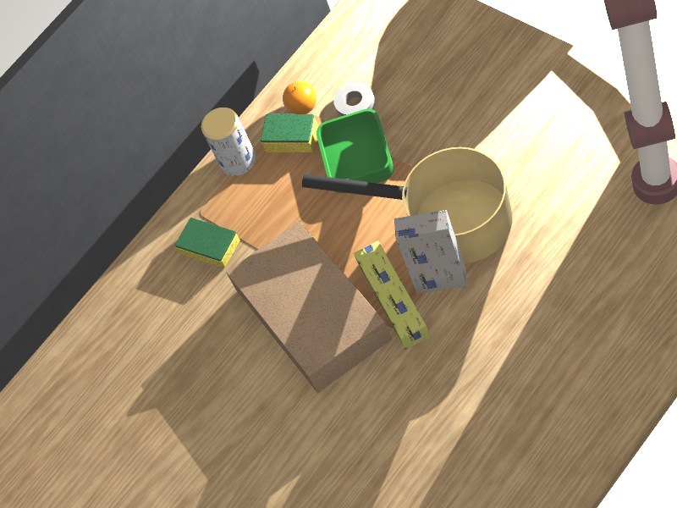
**Question:** From this vantage point, how far off is the pot at (449, 189)?
a: 2.94 m
b: 5.39 m
**Answer:** a: 2.94 m

**Question:** Point (145, 207) or point (618, 381): which one is farther away from the camera?
a: point (618, 381)
b: point (145, 207)
**Answer:** b: point (145, 207)

**Question:** quick q: the can at (228, 141) under 2 m from the cam?
a: No
b: Yes
**Answer:** a: No

**Question:** how far away is the box at (431, 251) from the camera in this shot
a: 2.74 m
b: 5.01 m
**Answer:** a: 2.74 m

**Question:** Range to point (353, 295)?
a: 0.99 m
b: 0.59 m
c: 2.80 m
d: 1.67 m
**Answer:** c: 2.80 m

**Question:** distance the box at (431, 251) and the can at (228, 141)
a: 0.91 m
b: 1.86 m
c: 0.44 m
**Answer:** c: 0.44 m

